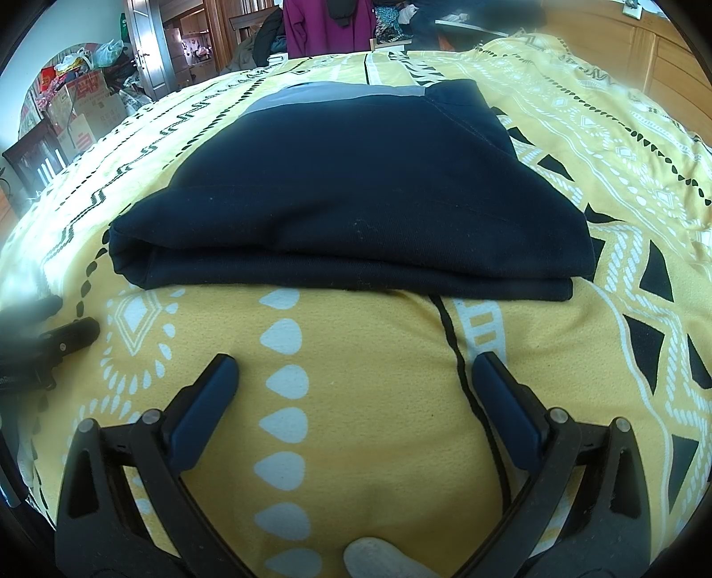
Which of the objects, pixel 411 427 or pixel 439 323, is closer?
pixel 411 427

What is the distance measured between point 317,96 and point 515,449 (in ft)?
1.014

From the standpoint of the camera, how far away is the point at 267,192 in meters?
0.111

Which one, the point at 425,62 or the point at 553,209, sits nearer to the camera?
the point at 553,209

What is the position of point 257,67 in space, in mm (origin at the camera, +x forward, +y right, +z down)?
(1139, -531, -1219)

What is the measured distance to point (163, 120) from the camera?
0.449 meters

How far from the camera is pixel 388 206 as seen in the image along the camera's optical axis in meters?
0.110

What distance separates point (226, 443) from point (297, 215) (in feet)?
0.303

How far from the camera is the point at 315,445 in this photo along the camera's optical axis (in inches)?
3.01

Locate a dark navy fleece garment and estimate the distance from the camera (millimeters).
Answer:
(356,190), 116 millimeters

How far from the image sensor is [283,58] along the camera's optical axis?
1.123m

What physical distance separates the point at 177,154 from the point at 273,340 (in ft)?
1.052

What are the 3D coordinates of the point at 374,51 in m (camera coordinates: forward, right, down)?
(0.958, 0.115, -1.091)

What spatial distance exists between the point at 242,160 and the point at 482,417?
17.9 cm

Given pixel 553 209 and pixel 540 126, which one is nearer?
pixel 553 209

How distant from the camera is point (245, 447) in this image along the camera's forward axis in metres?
0.077

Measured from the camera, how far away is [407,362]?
0.308 ft

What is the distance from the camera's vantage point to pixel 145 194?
21.0cm
